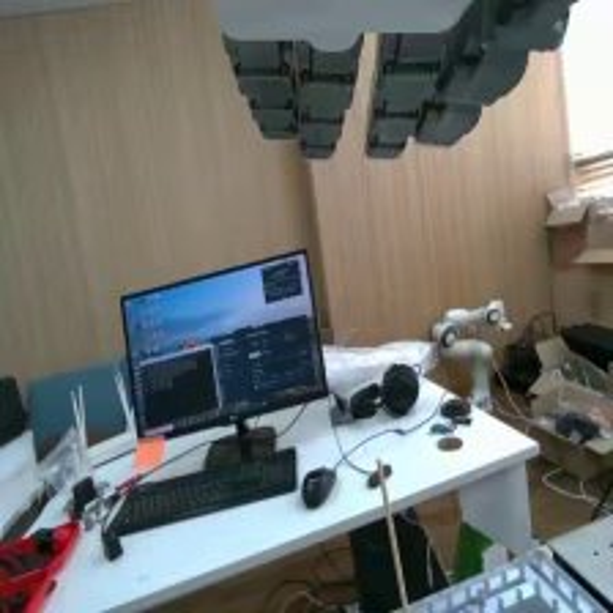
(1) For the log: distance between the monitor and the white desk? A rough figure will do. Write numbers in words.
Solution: Fifty-six centimetres
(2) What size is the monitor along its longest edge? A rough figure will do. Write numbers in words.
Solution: Fifty-four centimetres
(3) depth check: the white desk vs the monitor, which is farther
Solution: The monitor
